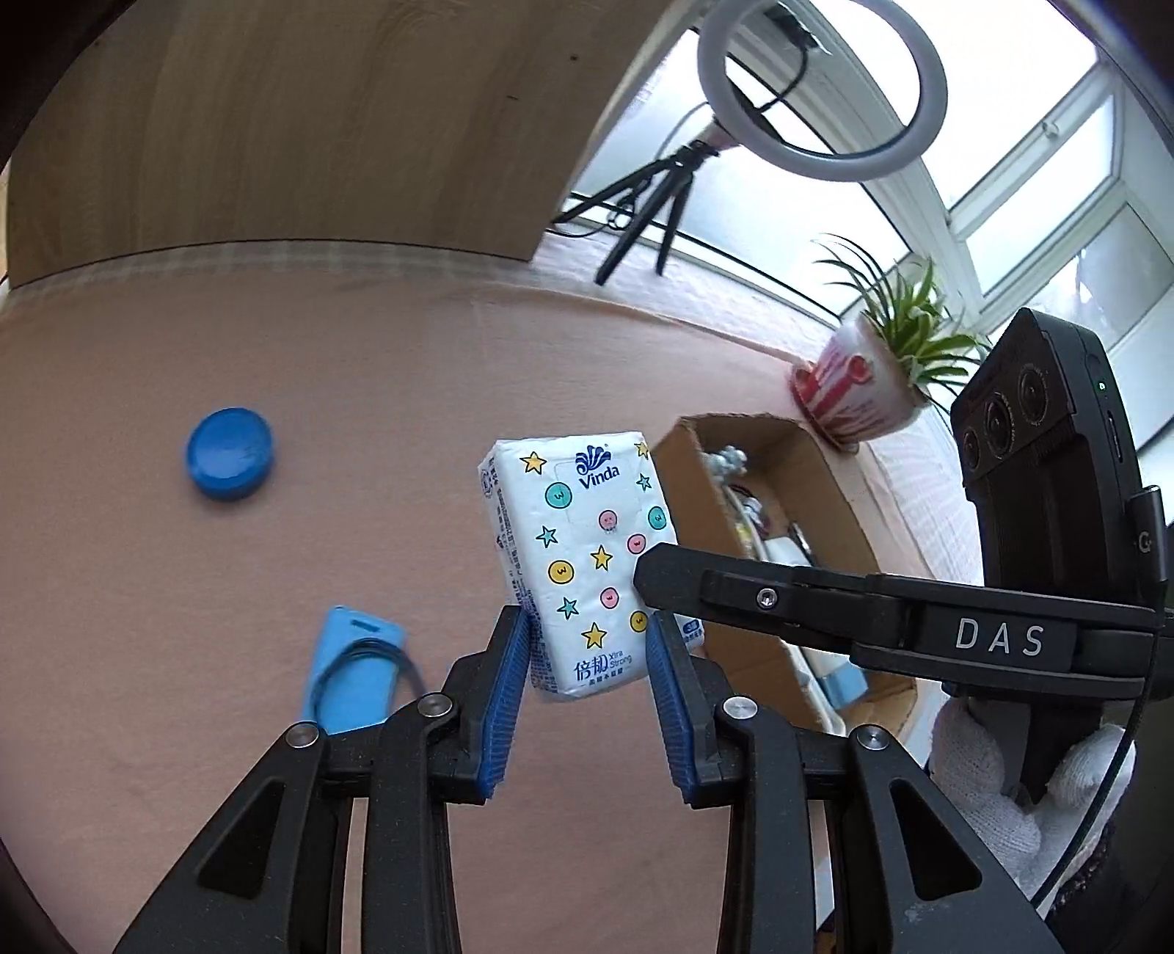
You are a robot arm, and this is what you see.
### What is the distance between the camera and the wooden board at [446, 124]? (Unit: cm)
about 25.1 cm

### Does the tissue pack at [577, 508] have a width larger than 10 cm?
no

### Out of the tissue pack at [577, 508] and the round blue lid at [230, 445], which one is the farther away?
the round blue lid

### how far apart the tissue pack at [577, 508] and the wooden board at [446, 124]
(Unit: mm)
about 344 mm

